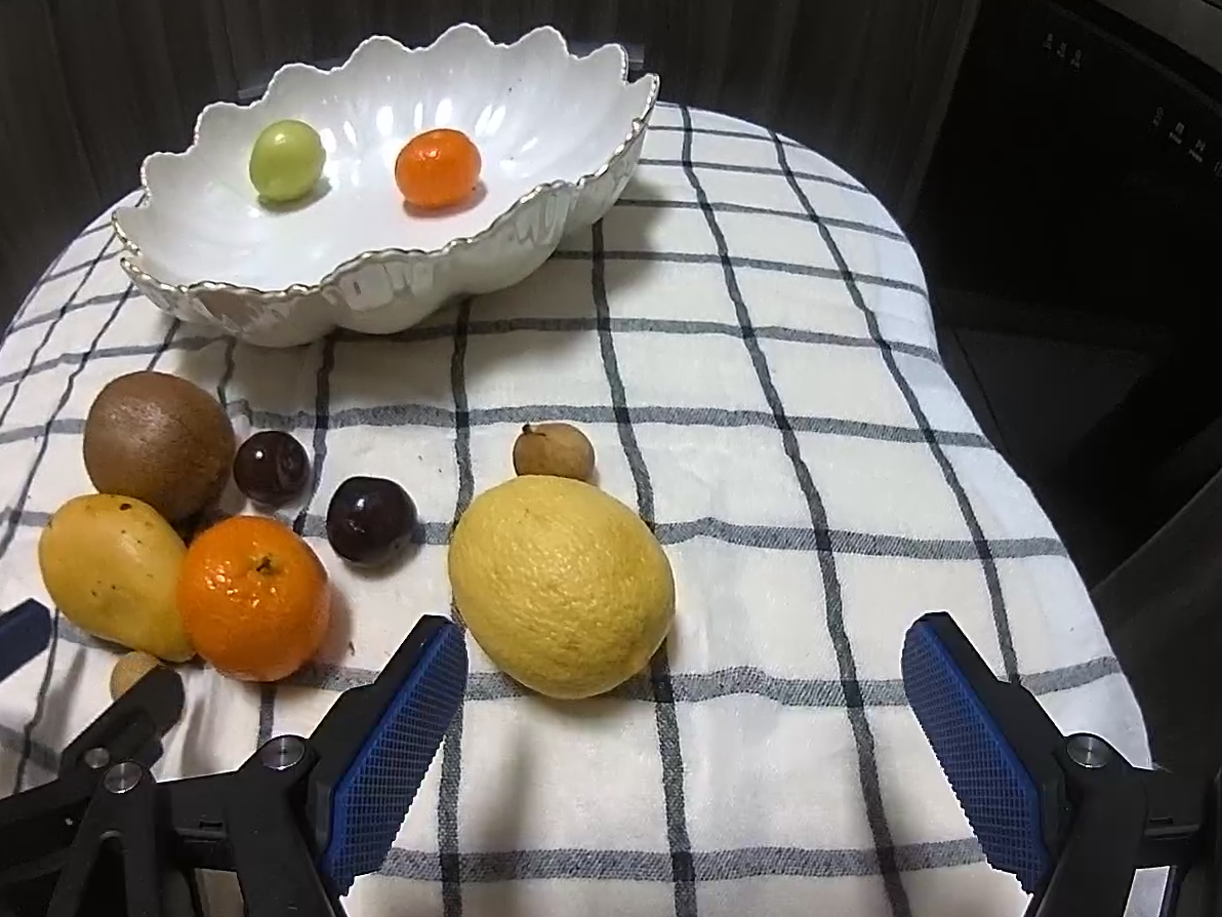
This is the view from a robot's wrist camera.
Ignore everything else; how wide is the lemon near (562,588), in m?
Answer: The lemon near (562,588) has a width of 0.058 m.
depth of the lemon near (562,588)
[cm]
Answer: The range from the camera to the lemon near (562,588) is 13.6 cm.
